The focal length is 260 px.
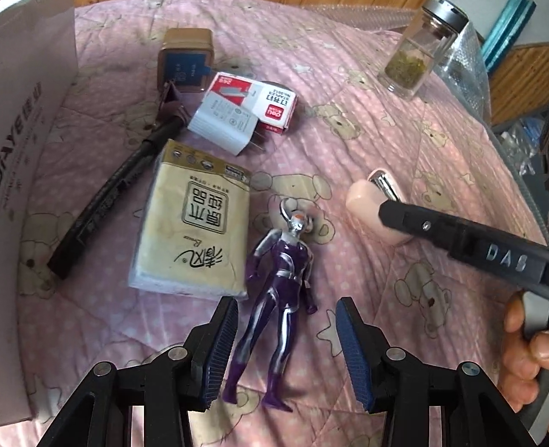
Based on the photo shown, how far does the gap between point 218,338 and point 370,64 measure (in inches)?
18.48

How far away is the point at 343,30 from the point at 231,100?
470mm

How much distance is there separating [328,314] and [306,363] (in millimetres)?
32

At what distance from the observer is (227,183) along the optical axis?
13.5 centimetres

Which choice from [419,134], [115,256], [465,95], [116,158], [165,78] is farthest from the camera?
[465,95]

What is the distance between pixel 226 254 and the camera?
12.0 cm

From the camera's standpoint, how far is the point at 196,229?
4.54 inches

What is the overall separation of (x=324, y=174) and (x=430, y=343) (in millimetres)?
152

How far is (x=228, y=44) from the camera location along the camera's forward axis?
0.892 feet

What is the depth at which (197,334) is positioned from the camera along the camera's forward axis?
0.282 feet

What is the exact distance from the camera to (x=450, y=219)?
11.8 centimetres

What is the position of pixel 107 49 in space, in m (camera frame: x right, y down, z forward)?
(-0.202, -0.210, 0.216)

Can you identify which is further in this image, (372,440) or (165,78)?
(165,78)

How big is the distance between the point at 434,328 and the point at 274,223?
0.142m

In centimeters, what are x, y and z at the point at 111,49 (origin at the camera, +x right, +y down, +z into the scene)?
(-19.5, -20.8, 21.7)

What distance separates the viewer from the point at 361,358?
73 mm

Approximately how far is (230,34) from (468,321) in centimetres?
43.5

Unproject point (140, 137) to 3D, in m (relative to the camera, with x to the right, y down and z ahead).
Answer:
(-0.098, -0.063, 0.168)

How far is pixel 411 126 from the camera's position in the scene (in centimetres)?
29.8

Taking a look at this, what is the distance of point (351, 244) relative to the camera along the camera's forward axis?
17.4 centimetres

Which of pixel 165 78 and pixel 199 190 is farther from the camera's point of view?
pixel 165 78

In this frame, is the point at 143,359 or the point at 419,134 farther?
the point at 419,134

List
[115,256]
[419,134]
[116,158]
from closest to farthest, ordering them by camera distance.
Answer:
1. [115,256]
2. [116,158]
3. [419,134]
